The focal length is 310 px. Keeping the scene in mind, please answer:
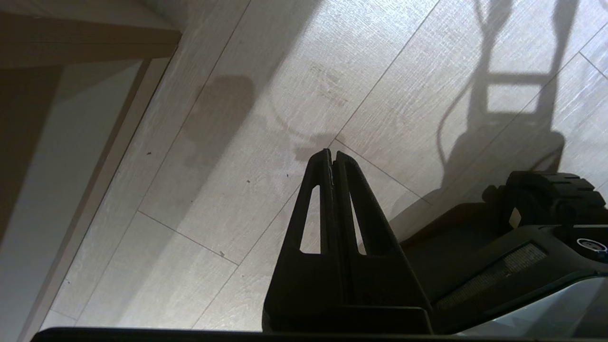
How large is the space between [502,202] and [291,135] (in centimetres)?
34.6

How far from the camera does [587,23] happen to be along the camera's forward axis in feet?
1.299

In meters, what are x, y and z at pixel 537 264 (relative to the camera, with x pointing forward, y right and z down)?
(0.276, 0.211, 0.083)

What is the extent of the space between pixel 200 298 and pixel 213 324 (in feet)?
0.247

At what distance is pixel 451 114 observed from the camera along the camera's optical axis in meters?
0.445

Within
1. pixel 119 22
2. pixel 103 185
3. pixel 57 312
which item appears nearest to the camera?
pixel 119 22

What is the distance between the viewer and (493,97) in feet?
1.426

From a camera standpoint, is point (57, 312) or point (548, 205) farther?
point (57, 312)

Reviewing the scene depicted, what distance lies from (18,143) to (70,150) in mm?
63

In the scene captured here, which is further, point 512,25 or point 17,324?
point 17,324

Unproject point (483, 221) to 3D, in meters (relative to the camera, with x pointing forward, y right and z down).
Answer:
(0.485, 0.283, 0.075)

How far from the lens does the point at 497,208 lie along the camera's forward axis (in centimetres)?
49.2

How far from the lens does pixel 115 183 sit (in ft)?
1.631

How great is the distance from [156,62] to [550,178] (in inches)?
20.85

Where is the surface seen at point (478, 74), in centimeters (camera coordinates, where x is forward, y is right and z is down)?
(42.3, 23.9, -13.8)

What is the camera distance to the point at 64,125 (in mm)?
381

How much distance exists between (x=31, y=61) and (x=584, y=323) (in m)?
0.476

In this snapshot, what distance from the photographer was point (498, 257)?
0.310 m

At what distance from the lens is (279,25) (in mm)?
400

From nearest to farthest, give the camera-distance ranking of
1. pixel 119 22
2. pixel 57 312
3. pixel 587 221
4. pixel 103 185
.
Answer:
pixel 119 22 < pixel 587 221 < pixel 103 185 < pixel 57 312

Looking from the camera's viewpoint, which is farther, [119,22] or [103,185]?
[103,185]

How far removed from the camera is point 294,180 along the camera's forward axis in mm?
489

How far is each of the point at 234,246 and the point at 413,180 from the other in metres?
0.321
